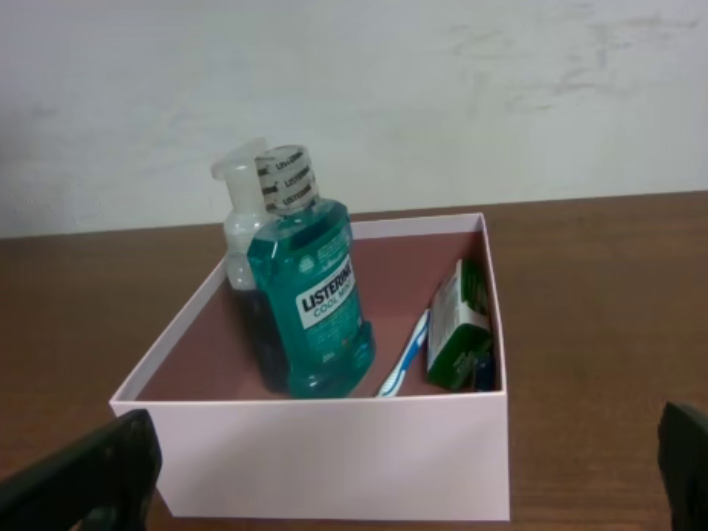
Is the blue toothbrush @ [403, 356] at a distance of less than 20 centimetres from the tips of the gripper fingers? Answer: no
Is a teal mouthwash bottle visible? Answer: yes
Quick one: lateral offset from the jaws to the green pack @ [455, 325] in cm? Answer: 3.8 centimetres to the right, approximately.
